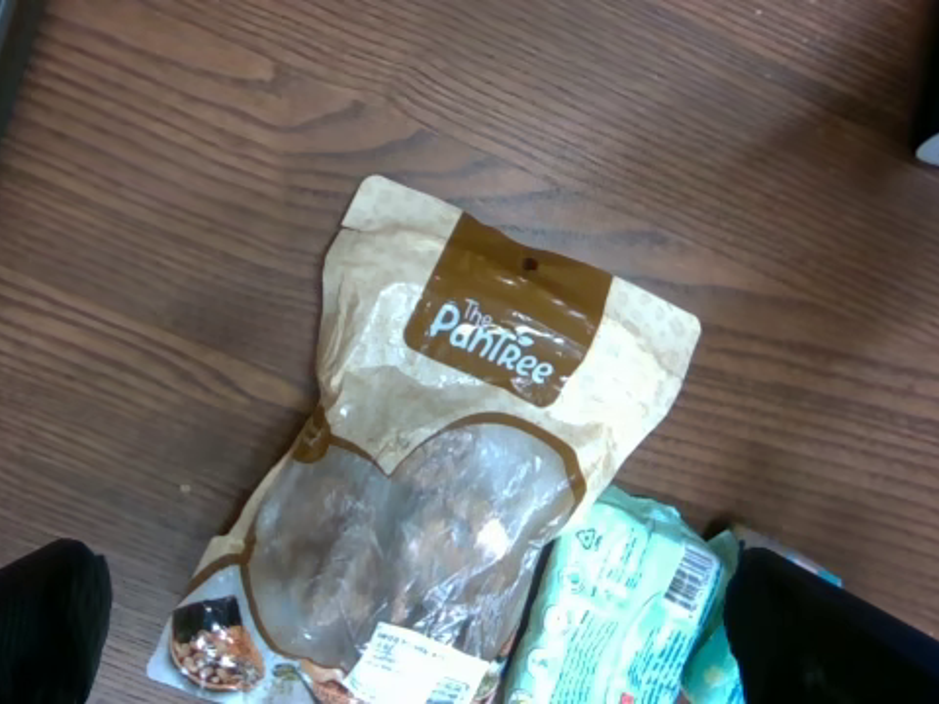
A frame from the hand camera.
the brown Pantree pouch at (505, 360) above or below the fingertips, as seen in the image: above
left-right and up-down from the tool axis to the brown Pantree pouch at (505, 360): 0.039 meters to the right / 0.041 meters down
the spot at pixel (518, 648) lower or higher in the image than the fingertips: lower
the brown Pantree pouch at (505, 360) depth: 0.252 meters
